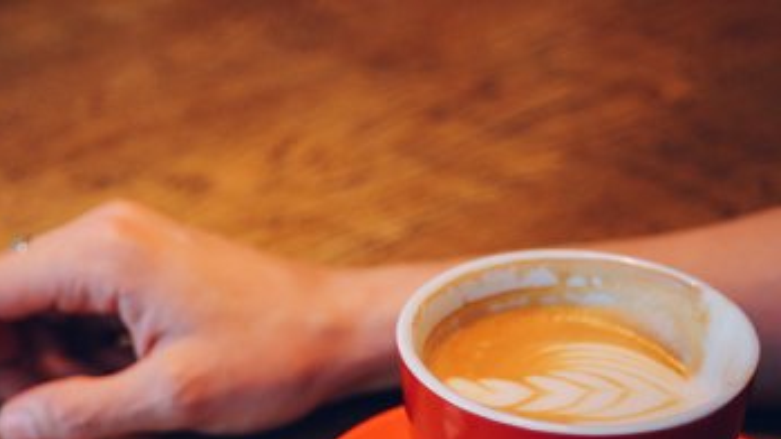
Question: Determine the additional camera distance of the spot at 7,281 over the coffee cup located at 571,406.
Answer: around 4.4 inches

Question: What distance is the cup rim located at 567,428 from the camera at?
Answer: around 18.1 inches

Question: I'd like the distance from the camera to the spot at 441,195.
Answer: around 29.0 inches

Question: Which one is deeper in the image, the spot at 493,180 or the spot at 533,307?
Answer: the spot at 493,180

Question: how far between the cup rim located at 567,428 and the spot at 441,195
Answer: around 11.5 inches

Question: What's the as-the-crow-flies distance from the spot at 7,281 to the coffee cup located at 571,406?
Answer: around 8.0 inches

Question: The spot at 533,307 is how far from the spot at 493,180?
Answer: around 9.0 inches

